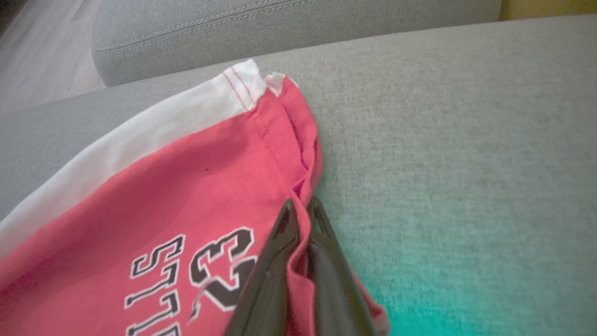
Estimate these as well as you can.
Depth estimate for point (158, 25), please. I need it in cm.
It's 28.6 centimeters away.
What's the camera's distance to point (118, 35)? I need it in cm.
I'd say 30.5 centimeters.
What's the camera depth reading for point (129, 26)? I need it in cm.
I'd say 29.8 centimeters.
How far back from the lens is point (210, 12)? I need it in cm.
26.8 centimeters from the camera.
